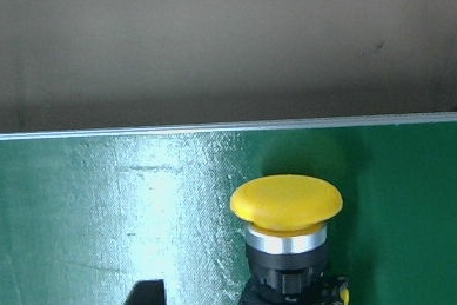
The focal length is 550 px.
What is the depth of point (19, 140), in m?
0.233
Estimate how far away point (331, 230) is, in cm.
21.4
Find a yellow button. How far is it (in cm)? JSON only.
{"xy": [280, 204], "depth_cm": 19.9}
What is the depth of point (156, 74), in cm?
29.4
